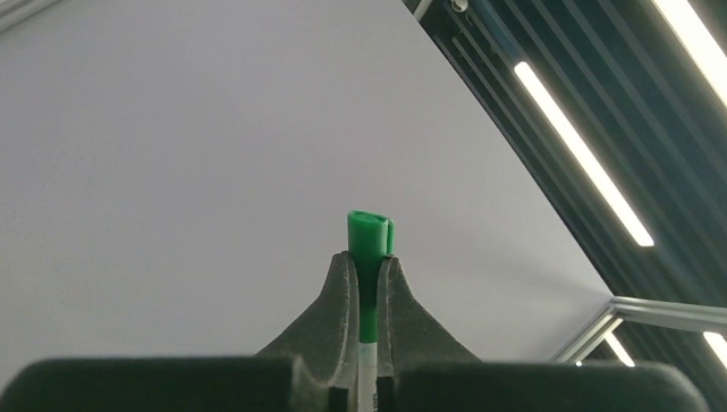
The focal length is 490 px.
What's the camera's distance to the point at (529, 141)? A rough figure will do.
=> About 3.1 m.
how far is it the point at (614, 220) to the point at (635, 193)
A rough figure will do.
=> About 0.3 m, straight-line.
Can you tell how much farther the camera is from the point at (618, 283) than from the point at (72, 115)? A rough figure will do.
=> 2.6 m more distance.
